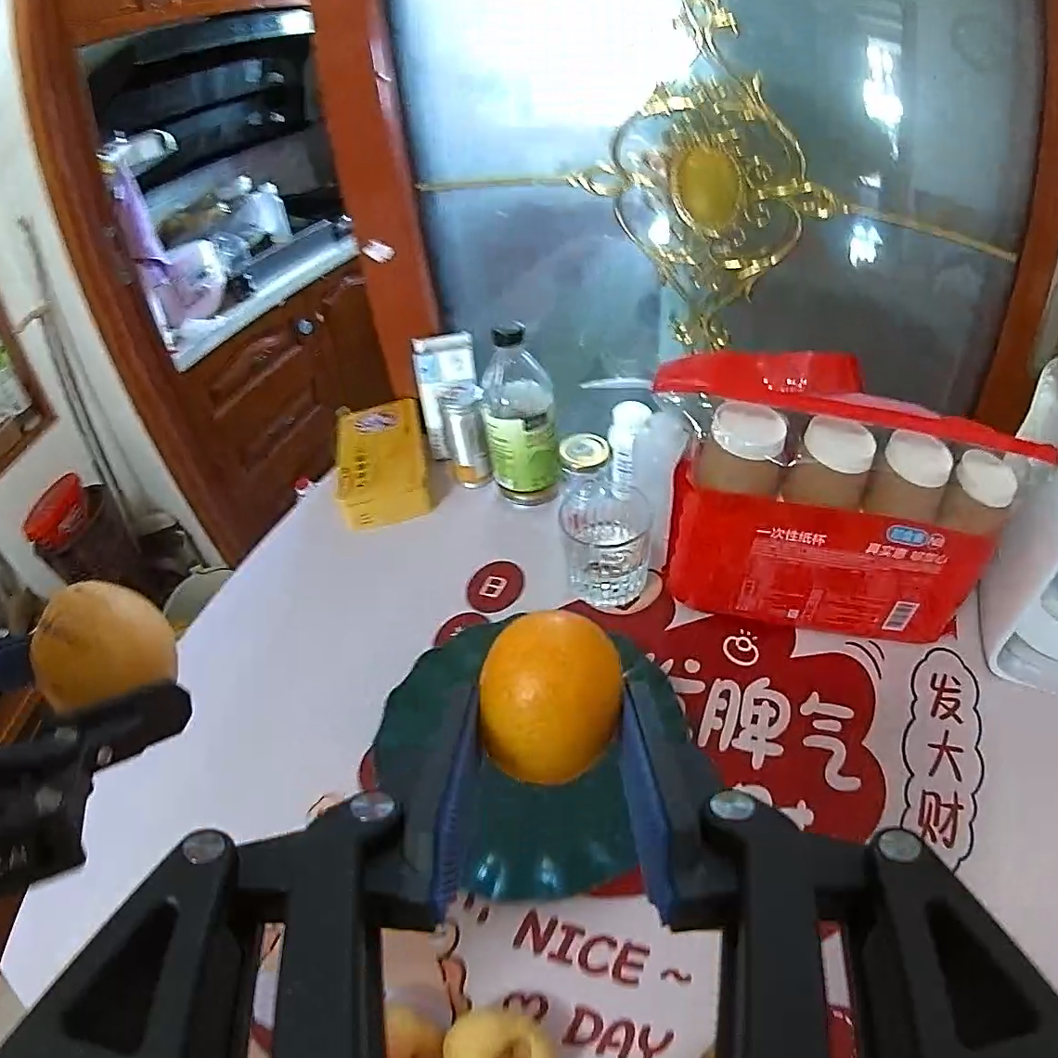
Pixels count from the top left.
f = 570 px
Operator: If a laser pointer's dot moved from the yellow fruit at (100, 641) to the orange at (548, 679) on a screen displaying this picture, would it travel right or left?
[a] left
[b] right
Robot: b
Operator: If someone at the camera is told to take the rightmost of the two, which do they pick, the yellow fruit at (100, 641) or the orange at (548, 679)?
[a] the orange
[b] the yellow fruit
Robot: a
